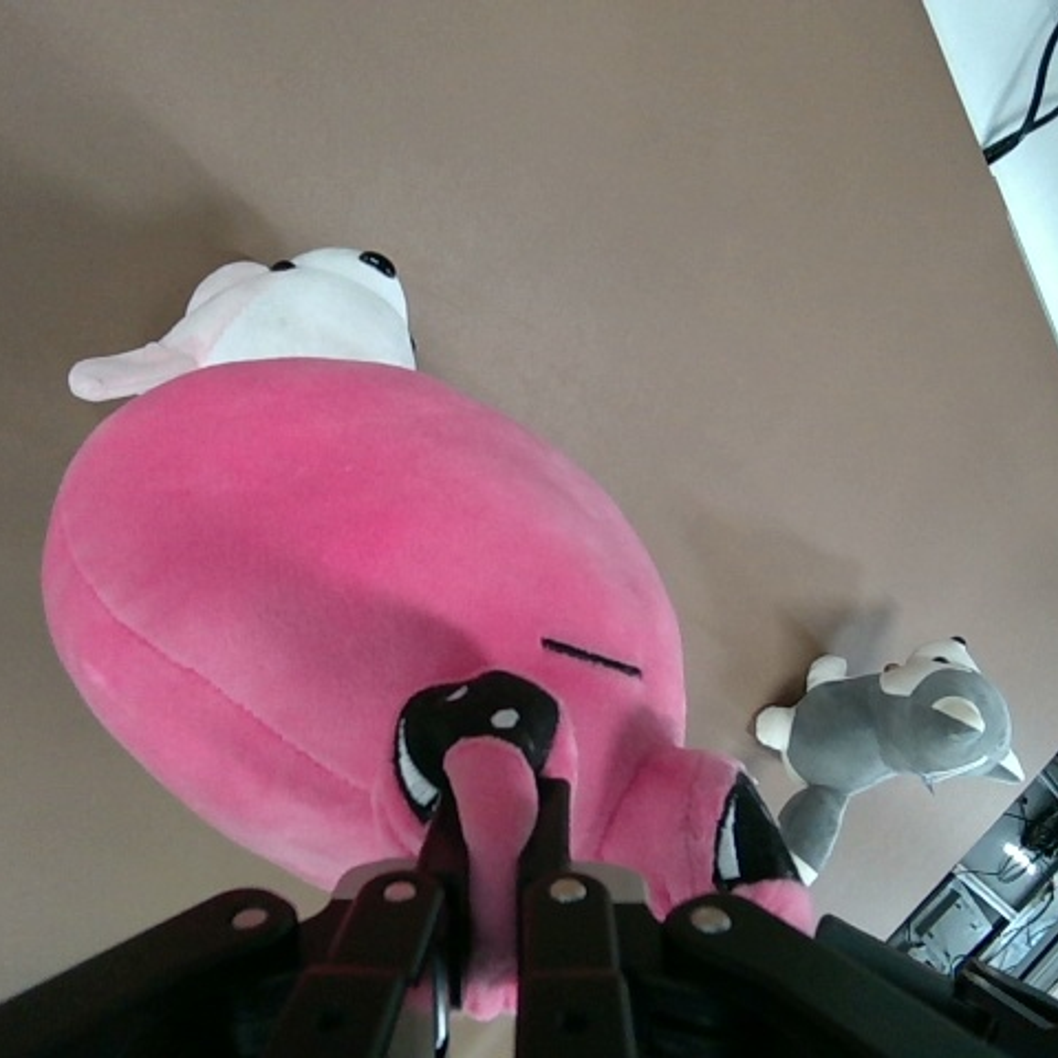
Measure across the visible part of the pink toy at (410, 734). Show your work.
Actual size ≈ 12.2 cm
Endpoints: (306, 878), (594, 483)
Size in pixels = sqrt((594 - 306)^2 + (878 - 483)^2) = 489 px
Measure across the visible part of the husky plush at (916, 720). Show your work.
Actual size ≈ 19.5 cm
Endpoints: (794, 780), (990, 685)
Size in pixels = sqrt((990 - 794)^2 + (780 - 685)^2) = 218 px
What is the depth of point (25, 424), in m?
0.43
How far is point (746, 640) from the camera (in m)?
0.74
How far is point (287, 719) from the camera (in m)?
0.18
